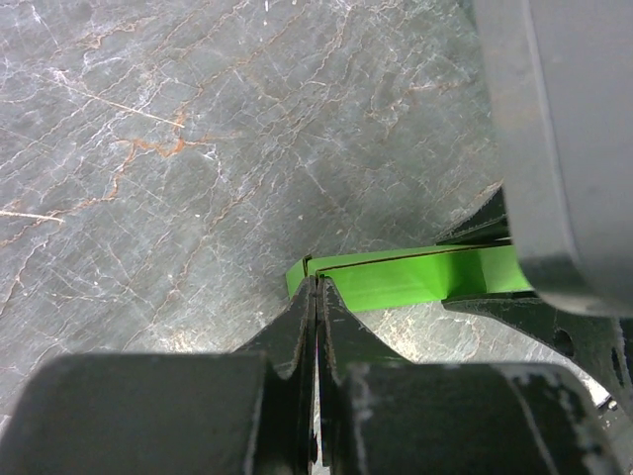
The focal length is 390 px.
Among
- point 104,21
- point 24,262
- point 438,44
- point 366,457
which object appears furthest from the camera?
point 438,44

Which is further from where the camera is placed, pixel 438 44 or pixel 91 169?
pixel 438 44

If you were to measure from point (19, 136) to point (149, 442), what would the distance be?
266 millimetres

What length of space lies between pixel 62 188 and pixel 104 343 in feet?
0.307

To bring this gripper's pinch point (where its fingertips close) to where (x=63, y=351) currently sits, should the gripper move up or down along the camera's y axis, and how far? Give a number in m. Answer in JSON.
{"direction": "down", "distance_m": 0.044}

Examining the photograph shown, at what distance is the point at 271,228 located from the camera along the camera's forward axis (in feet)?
0.793

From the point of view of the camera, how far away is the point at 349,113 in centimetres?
26.0

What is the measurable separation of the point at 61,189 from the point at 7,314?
0.245 feet

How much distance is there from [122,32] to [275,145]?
0.394 feet

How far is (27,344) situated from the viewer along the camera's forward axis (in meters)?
0.212

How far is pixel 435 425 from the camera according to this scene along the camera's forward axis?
0.030 meters

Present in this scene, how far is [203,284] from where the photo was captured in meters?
0.231

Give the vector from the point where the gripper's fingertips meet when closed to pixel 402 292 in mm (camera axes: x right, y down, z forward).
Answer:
(36, 4, 17)

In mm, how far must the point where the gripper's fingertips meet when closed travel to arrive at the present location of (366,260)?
27

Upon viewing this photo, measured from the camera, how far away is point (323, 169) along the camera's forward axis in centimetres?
25.2

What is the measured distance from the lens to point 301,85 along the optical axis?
0.844 ft

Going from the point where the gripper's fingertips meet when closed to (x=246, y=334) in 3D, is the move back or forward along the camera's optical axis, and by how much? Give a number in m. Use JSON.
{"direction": "forward", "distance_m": 0.082}

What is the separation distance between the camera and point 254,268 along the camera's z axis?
0.777 feet

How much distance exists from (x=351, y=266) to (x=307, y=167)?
11.0 centimetres

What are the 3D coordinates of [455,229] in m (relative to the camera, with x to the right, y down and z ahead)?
(0.056, -0.004, 0.164)

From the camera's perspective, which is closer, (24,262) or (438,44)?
(24,262)

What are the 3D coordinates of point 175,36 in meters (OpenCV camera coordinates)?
(-0.095, -0.130, 0.248)

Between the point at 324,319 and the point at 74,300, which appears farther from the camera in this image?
the point at 74,300

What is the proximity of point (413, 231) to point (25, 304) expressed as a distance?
23.4cm

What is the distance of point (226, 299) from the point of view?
232 millimetres

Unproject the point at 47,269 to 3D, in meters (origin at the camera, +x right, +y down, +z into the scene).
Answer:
(-0.156, 0.018, 0.218)

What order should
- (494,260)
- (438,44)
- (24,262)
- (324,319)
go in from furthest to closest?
(438,44) → (24,262) → (494,260) → (324,319)
